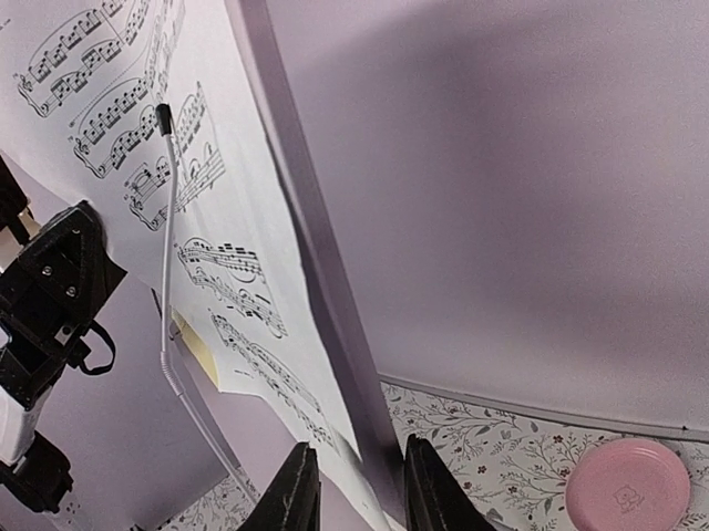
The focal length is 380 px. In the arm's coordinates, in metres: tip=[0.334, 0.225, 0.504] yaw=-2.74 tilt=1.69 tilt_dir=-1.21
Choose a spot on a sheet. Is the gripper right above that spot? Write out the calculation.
Sheet: pixel (90, 66)
Where the gripper would land: (361, 456)
Gap right in the picture ~ -0.078 m
Gap up in the picture ~ 0.087 m
Picture right, in the arm's axes = (cos(yaw), sin(yaw)) = (cos(-2.74), sin(-2.74)) = (-0.920, -0.391)
Picture up, in the arm's axes = (-sin(yaw), cos(yaw)) = (0.391, -0.920)
Move = gap right * picture right + gap up * picture up = -0.078 * (-0.920, -0.391) + 0.087 * (0.391, -0.920) = (0.106, -0.050) m
New position = tip + move = (0.334, 0.225) + (0.106, -0.050) = (0.440, 0.175) m
Distance to move = sqrt(0.106**2 + (-0.050)**2) = 0.117 m
Lined up (within 0.02 m)? 0.117 >= 0.02, so no
